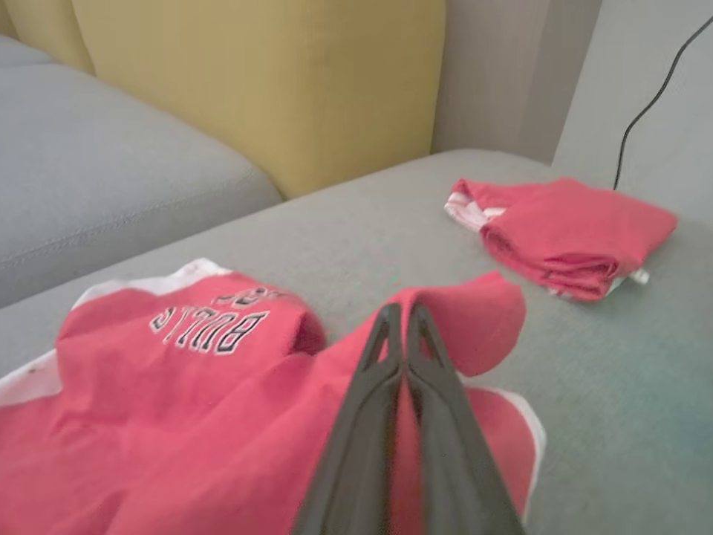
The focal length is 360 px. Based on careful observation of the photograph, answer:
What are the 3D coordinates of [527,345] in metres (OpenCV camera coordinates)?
(0.115, 0.052, 0.230)

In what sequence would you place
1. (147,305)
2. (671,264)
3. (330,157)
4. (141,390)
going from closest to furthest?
(141,390) → (147,305) → (671,264) → (330,157)

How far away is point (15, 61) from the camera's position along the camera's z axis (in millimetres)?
1243

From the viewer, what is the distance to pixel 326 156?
0.58 metres

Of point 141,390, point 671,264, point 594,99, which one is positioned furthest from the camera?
point 594,99

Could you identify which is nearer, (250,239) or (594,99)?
(250,239)

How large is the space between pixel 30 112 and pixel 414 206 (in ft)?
2.40

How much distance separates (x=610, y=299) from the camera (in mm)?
268

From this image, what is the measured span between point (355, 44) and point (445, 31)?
8.04 inches

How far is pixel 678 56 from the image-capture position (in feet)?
1.79

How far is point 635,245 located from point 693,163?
0.50 m

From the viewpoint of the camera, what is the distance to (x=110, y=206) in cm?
46.8

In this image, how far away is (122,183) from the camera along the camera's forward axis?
1.628ft

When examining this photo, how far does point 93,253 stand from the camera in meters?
0.45

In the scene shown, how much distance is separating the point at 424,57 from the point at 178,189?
0.43m

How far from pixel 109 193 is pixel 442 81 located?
0.56 metres

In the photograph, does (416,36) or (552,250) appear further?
(416,36)

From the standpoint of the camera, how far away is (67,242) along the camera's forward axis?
43.4cm

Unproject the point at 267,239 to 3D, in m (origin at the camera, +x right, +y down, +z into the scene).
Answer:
(-0.079, -0.025, 0.341)

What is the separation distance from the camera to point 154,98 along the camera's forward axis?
913mm

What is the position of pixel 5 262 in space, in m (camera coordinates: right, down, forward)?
(-0.363, -0.005, 0.404)

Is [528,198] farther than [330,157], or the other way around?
[330,157]

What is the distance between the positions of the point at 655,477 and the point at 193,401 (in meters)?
0.24
